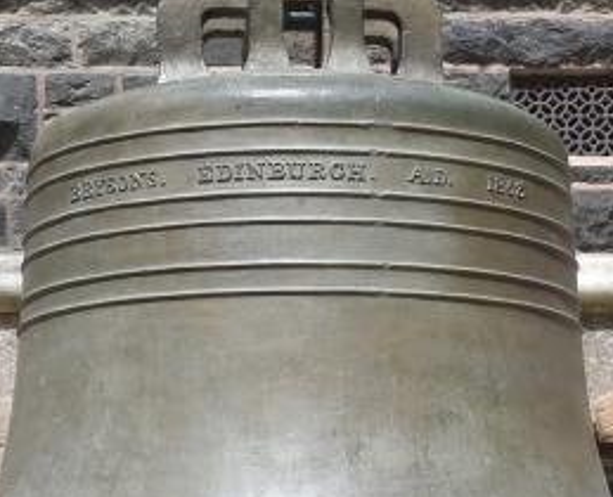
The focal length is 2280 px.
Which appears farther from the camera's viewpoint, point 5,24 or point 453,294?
point 5,24

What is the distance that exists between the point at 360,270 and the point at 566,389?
14.8 inches

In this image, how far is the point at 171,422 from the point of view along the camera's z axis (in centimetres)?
285

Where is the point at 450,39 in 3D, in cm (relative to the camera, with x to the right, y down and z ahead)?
(38, -55, 599)

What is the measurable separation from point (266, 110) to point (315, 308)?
10.3 inches

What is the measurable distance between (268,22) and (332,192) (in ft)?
0.87

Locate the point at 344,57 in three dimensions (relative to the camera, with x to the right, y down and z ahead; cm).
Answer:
(5, -25, 300)

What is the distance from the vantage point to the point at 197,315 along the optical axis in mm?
2878

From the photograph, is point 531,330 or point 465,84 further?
point 465,84

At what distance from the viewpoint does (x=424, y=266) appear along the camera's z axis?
290 centimetres

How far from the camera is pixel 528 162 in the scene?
3073mm

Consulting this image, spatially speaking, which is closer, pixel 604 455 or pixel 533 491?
pixel 533 491

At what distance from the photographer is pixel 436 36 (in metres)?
3.12

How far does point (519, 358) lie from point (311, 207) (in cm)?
35

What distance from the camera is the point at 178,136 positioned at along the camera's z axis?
294 cm

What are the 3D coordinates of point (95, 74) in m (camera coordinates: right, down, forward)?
(-0.55, -0.45, 6.02)

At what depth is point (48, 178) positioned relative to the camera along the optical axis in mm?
3112

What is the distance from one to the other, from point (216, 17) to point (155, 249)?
36 cm

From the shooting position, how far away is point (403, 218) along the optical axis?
2.91 meters

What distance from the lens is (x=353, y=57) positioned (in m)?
3.01

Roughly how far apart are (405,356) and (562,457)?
0.93 feet
